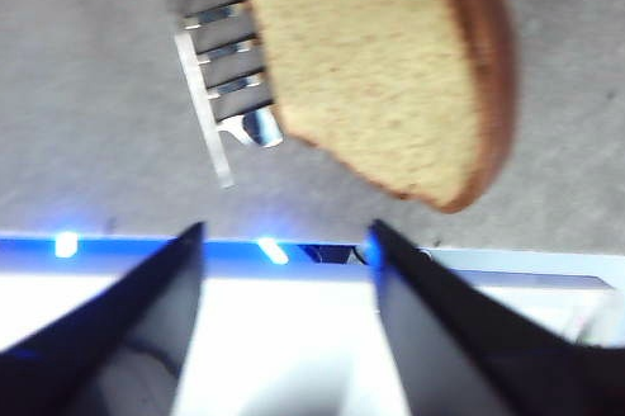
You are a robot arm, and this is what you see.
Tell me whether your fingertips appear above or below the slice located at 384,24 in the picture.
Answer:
below
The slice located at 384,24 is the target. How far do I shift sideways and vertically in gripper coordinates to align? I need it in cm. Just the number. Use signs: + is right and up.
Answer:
[3.4, 3.3]
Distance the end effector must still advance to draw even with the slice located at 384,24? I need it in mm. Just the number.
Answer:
87
